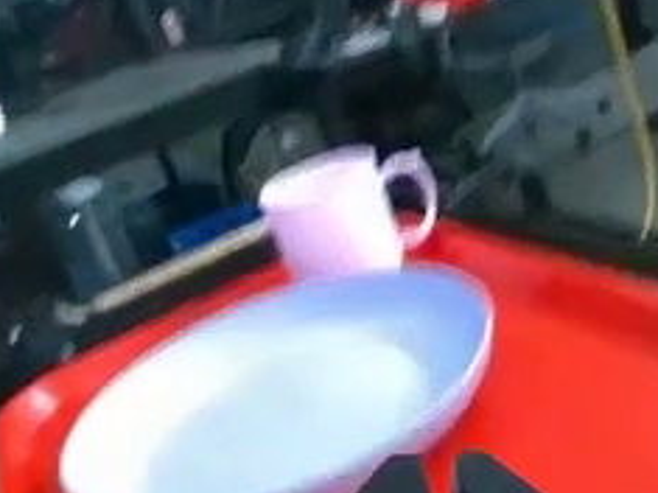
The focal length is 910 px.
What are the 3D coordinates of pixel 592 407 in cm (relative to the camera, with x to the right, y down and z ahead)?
(12.9, 7.9, 43.7)

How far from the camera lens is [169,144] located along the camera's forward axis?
117.6 cm

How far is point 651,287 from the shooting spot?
531mm

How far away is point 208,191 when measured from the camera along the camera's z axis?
4.410m

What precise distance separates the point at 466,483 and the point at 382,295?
498 millimetres

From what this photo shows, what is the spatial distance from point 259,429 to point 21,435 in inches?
8.03

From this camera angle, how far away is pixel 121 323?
0.782 metres

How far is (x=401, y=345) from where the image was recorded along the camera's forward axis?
553mm

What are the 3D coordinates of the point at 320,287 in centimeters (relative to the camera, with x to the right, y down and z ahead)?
(-0.5, 2.8, 61.5)

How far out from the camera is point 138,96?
1274 mm

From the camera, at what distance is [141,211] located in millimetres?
4189

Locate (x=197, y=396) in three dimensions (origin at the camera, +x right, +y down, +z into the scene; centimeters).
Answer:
(-8.4, 9.7, 57.9)

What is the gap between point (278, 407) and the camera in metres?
0.539

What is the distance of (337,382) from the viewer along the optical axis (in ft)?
1.785

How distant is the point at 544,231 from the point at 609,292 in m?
0.147

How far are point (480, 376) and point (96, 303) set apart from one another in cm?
50.1

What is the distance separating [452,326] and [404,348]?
0.128 feet

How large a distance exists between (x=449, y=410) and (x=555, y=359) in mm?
90
